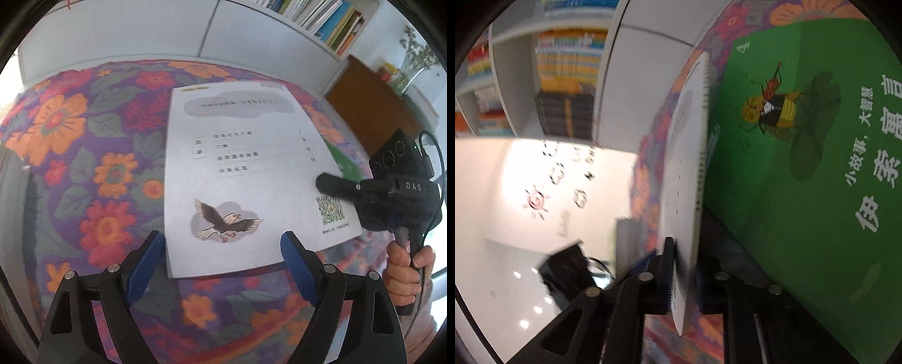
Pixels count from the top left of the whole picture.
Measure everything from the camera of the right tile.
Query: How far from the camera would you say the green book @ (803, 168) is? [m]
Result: 0.071
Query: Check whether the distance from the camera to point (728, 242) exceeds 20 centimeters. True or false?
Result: False.
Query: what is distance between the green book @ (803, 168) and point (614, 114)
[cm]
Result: 52.8
